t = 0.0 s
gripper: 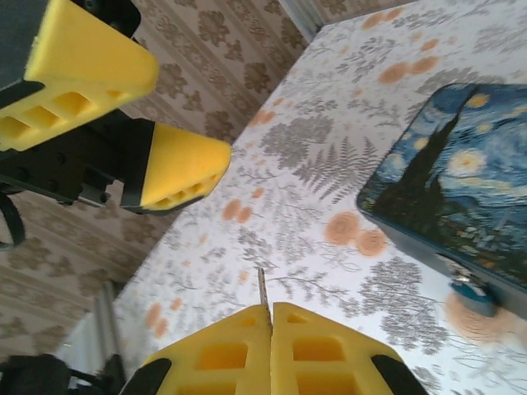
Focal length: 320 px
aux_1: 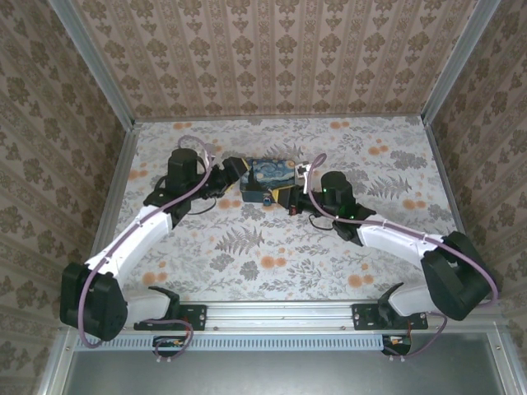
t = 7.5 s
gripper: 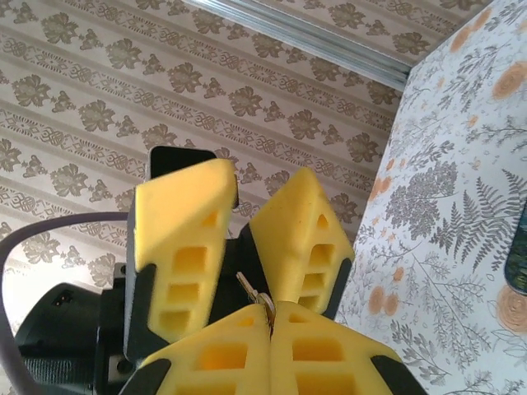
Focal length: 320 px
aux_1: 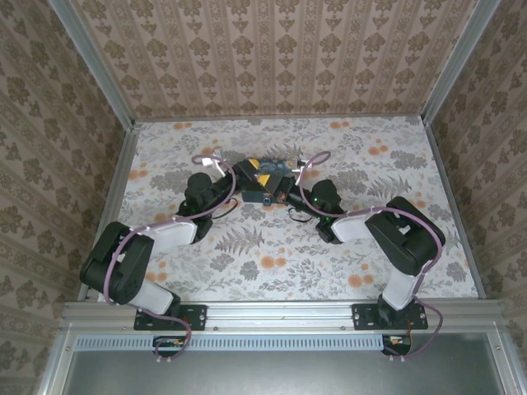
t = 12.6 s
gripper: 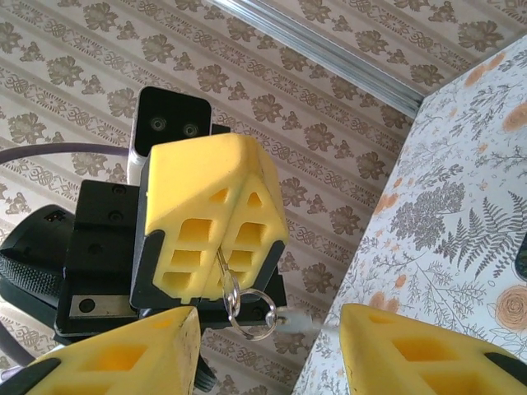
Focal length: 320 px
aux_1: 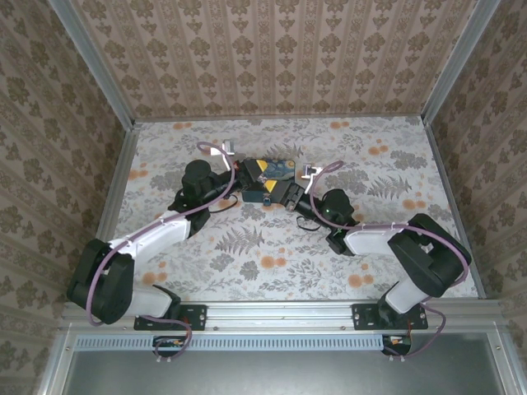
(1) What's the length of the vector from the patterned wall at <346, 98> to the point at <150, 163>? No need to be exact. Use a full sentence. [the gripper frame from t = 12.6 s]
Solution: The patterned wall at <346, 98> and the point at <150, 163> are 711 mm apart.
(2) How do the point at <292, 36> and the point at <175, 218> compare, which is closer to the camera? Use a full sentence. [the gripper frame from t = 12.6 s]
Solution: Of the point at <292, 36> and the point at <175, 218>, the shallower in depth is the point at <175, 218>.
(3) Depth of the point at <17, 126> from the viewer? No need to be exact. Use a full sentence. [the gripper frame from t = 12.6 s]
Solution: The estimated depth of the point at <17, 126> from the camera is 646 mm.
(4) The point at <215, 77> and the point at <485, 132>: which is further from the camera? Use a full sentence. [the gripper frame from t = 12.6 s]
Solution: Of the two, the point at <215, 77> and the point at <485, 132>, the farther is the point at <215, 77>.
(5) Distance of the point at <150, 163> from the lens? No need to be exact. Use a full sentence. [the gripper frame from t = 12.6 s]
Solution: The distance from the camera to the point at <150, 163> comes out to 111 mm.
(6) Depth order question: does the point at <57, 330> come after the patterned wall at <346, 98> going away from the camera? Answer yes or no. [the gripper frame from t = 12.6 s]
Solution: no
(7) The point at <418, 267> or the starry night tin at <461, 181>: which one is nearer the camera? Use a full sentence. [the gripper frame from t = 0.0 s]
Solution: For the point at <418, 267> versus the starry night tin at <461, 181>, closer to the camera is the starry night tin at <461, 181>.
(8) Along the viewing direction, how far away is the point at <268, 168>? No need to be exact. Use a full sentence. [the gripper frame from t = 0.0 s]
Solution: The point at <268, 168> appears at a camera distance of 508 mm.
